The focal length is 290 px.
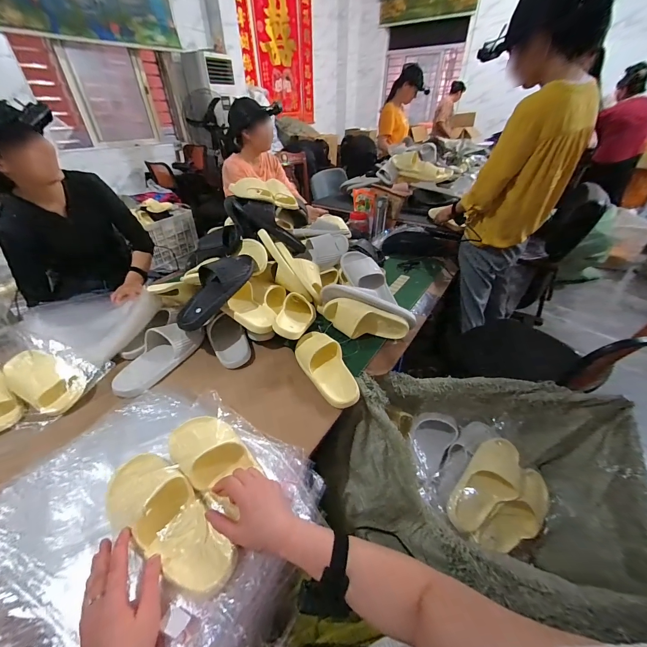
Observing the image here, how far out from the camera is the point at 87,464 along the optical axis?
1.723 ft

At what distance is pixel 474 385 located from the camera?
81.5cm

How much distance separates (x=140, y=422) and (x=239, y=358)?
0.859ft

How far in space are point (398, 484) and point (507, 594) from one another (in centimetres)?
24.2

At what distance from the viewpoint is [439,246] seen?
158.0cm

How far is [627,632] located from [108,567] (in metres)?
0.736

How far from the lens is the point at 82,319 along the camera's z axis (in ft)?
3.078

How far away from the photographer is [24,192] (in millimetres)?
954

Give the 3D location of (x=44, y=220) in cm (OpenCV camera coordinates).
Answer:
(-107.3, -39.6, 111.4)

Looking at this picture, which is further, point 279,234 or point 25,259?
point 25,259

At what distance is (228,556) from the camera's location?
1.359 ft

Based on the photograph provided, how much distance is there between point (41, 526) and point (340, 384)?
558 mm

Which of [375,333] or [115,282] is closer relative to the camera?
[375,333]

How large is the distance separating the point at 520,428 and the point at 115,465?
100.9 centimetres

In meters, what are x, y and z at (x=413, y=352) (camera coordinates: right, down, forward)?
(0.591, 0.191, 1.903)

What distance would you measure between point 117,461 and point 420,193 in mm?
2043

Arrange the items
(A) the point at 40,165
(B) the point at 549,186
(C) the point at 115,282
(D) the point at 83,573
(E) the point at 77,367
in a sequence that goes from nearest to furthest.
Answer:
(D) the point at 83,573, (E) the point at 77,367, (A) the point at 40,165, (B) the point at 549,186, (C) the point at 115,282

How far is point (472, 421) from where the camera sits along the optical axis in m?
0.856

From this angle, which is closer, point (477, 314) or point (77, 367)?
point (77, 367)

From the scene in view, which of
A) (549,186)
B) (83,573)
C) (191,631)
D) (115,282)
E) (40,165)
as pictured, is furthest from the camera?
(115,282)

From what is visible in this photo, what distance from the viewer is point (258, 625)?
1.280 ft

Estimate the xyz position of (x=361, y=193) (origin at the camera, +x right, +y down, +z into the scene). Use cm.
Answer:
(21.8, -74.6, 165.4)

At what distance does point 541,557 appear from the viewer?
26.17 inches
